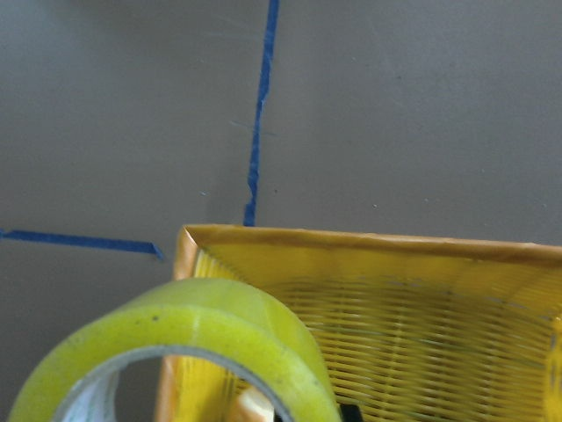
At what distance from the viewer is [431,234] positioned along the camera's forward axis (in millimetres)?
309

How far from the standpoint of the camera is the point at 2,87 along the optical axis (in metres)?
0.454

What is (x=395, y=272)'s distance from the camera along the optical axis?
27.9 centimetres

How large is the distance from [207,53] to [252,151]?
0.112 m

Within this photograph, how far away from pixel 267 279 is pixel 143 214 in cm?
14.2

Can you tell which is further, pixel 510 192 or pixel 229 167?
pixel 229 167

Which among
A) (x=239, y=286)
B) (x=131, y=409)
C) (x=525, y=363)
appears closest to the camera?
(x=239, y=286)

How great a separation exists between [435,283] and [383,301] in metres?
0.039

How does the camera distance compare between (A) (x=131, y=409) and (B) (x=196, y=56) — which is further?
(B) (x=196, y=56)

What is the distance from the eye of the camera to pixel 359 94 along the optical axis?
13.47 inches

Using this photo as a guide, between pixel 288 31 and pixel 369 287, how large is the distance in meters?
0.238

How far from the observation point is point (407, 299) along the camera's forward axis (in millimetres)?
296

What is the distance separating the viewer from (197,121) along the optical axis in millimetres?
380

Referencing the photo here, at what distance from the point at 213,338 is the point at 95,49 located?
0.419 metres

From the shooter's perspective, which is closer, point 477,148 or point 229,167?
point 477,148

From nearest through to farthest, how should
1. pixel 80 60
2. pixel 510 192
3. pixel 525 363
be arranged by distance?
pixel 525 363 < pixel 510 192 < pixel 80 60

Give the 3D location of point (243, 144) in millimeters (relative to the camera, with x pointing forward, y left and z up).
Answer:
(364, 34, 58)

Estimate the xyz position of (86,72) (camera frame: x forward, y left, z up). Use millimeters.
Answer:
(426, 205, 144)

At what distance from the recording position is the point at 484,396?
274 millimetres

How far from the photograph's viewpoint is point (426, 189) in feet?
1.035

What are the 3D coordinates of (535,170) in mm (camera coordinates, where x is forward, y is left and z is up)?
(297, -186, 29)

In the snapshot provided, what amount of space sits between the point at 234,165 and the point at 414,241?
18.0cm

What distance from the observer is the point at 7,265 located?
1.352ft
